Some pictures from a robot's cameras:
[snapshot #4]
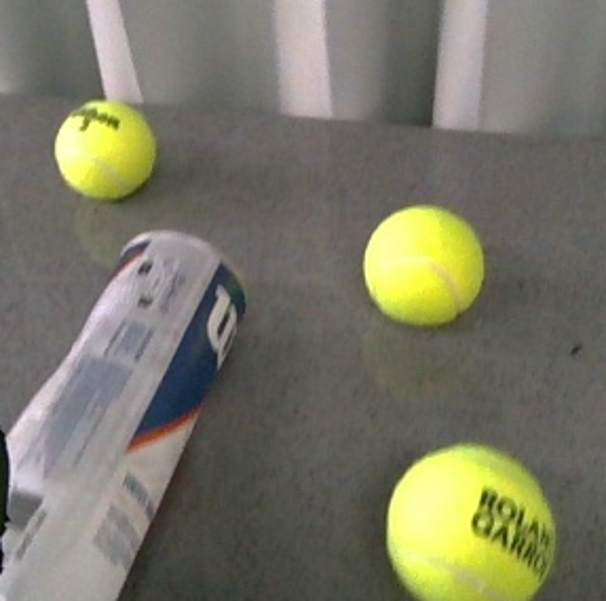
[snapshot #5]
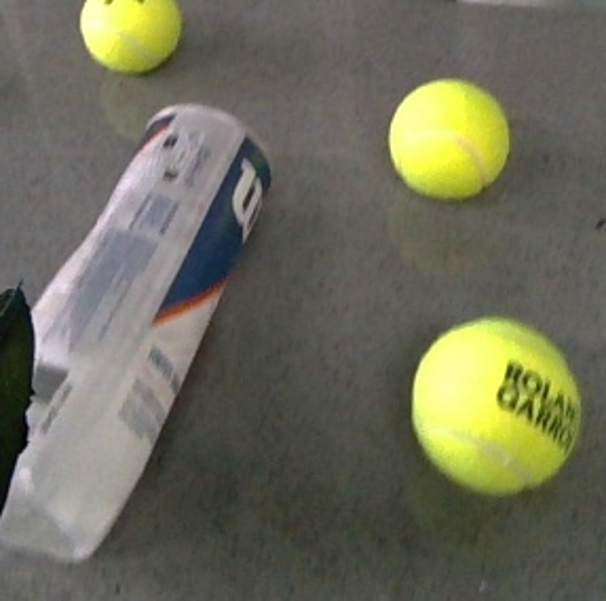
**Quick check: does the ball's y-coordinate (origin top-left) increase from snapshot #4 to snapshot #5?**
No.

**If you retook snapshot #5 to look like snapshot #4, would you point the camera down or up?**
Up.

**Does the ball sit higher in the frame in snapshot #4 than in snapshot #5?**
No.

